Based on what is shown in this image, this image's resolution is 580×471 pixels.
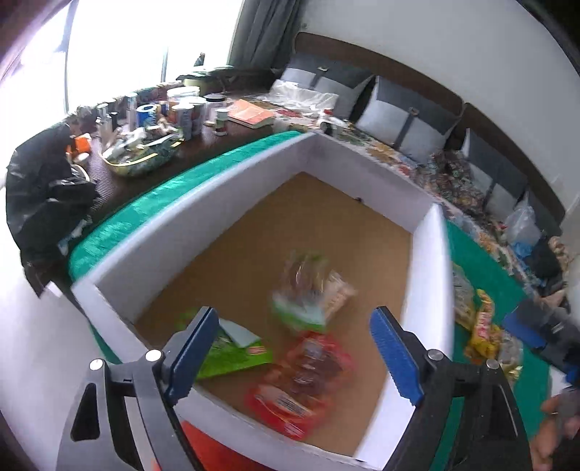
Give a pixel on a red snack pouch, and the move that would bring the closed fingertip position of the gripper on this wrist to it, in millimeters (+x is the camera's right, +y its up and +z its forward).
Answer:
(300, 380), offset (9, -102, 71)

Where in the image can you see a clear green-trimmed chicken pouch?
(307, 290)

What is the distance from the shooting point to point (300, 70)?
3.613ft

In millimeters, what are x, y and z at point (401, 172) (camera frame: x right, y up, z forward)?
(490, 339, 872)

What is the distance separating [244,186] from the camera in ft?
0.954

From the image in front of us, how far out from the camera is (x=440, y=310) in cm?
20.2

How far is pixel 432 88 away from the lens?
0.918m

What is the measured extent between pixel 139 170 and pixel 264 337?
0.489m

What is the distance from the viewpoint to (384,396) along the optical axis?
208 millimetres

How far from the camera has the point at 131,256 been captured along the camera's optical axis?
155 millimetres

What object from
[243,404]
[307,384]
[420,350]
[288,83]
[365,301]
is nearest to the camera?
[420,350]

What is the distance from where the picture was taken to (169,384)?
0.057 meters

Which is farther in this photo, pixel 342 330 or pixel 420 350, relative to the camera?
pixel 342 330

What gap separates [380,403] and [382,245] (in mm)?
270

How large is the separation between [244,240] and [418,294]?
10.43 inches

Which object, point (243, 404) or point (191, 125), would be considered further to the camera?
point (191, 125)

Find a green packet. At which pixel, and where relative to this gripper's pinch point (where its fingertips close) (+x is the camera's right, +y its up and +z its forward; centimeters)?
[232, 347], offset (-5.6, -6.0, 6.1)

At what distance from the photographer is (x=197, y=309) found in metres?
0.226

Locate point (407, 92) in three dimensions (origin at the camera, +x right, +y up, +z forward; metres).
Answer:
(0.694, 0.932, 0.951)

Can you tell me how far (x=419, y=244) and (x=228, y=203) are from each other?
13.44 inches

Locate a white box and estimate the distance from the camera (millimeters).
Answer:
[224, 181], 240 millimeters
